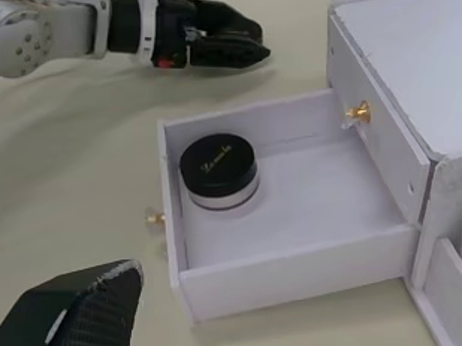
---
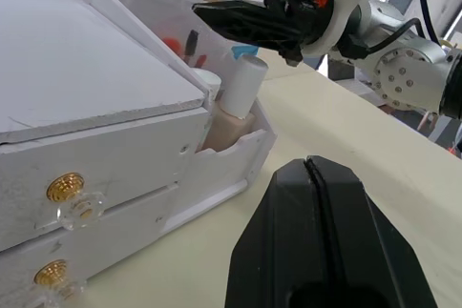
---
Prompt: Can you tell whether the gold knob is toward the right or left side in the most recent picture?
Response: left

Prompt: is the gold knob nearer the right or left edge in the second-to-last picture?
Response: right

